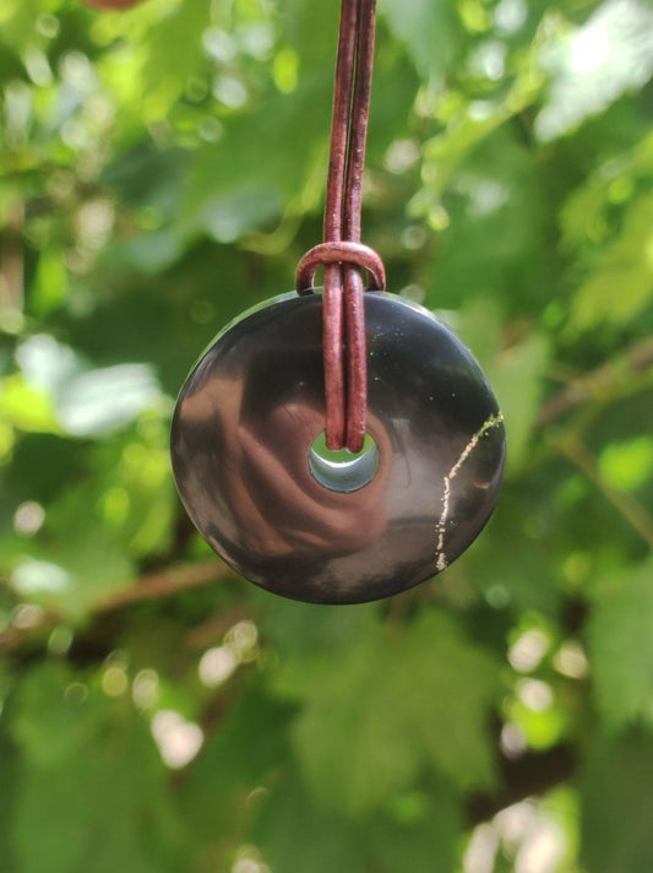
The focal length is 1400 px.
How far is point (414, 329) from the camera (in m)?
0.169
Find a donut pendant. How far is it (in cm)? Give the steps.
Position in the image: (343, 493)
Opposite edges: (172, 442), (502, 464)
Span in the image = sqrt((502 - 172)^2 + (464 - 442)^2) = 331 px
Actual span: about 4.0 cm
Depth = focal length * actual span / span in the image = 1400 * 4.0 / 331 = 16.9 cm
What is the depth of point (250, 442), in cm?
16.6
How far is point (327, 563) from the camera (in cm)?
17.1
